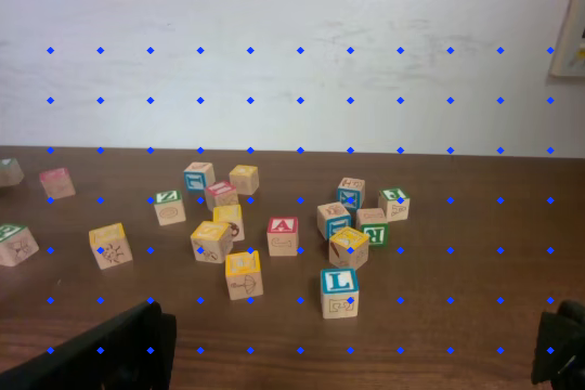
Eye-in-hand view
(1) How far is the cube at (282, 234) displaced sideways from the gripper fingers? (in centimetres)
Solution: Left by 5.9 cm
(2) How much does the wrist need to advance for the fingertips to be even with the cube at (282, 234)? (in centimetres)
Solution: Around 24.5 cm
